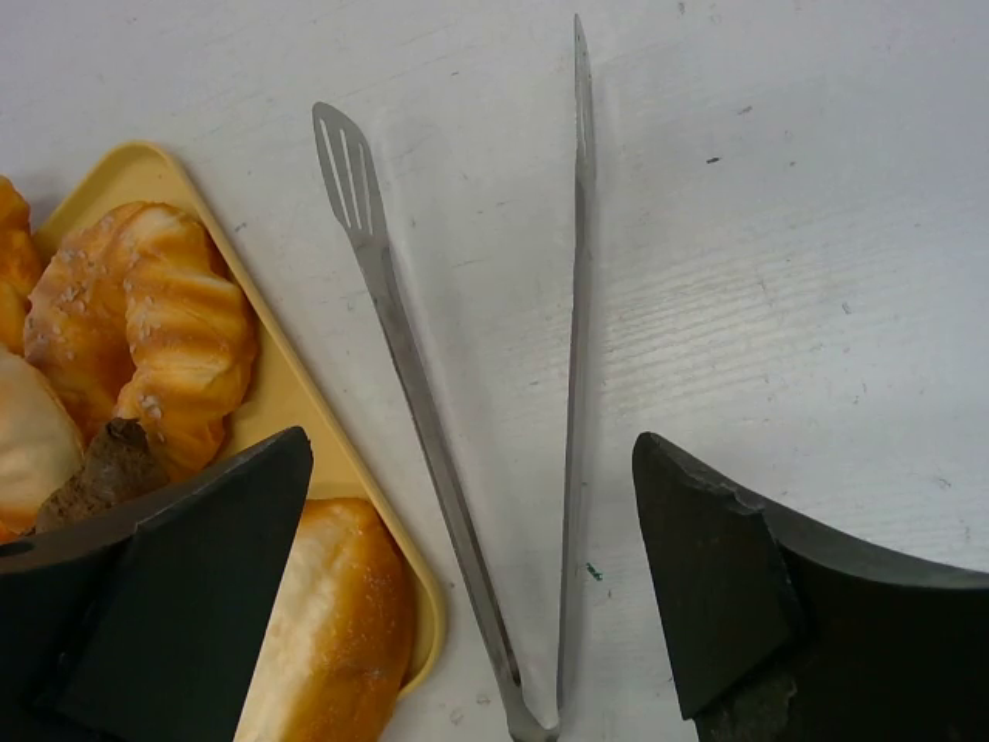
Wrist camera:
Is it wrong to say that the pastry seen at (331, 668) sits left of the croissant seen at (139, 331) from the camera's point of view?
yes
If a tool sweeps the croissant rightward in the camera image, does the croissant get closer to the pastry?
yes
